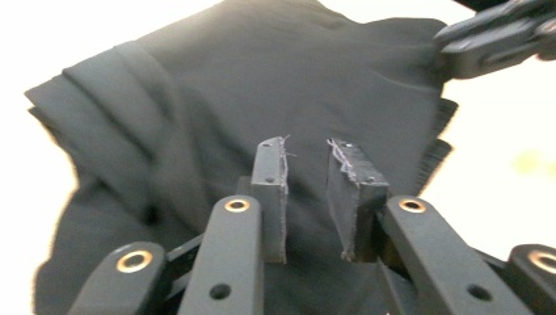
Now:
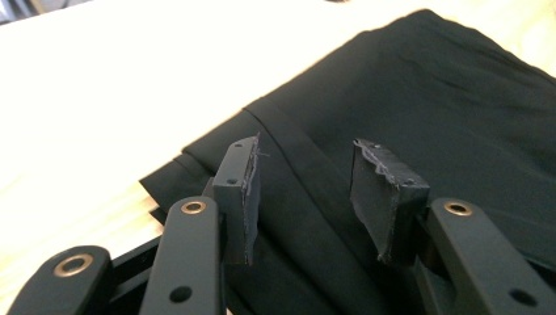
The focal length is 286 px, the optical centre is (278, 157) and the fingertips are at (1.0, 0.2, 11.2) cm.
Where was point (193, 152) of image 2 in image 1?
[76, 78]
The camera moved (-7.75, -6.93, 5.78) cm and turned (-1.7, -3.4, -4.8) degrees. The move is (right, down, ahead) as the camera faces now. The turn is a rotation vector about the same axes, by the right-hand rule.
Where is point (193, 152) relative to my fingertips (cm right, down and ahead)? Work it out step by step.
In image 1: (76, 78)
Lens distortion: small
With the camera's turn undone = (76, 78) rotated by (1.7, 3.4, 4.8) degrees = (106, 56)
Disparity in y = 56 - 152 = -96 px
Pixels from centre = 56 - 157 = -101 px
Depth = (focal length * move down - pixels from centre * move ahead) / disparity = (286 * (-6.93) - (-101) * 5.78) / (-96) = (-1981.98 - (-583.78)) / (-96) = -1398.2 / (-96) = 14.6 cm
Right of the camera = (x - centre x) * depth / focal length = (193 - 278) * 14.6 / 286 = -4.3 cm
Down from the camera = (y - centre y) * depth / focal length = (152 - 157) * 14.6 / 286 = -0.3 cm
From the fingertips = (right, down, depth) - fingertips = (-4.3, -0.3, 14.6) - (1.0, 0.2, 11.2) = (-5.3, -0.5, 3.4) cm
Would the fingertips close on that exact spot? no
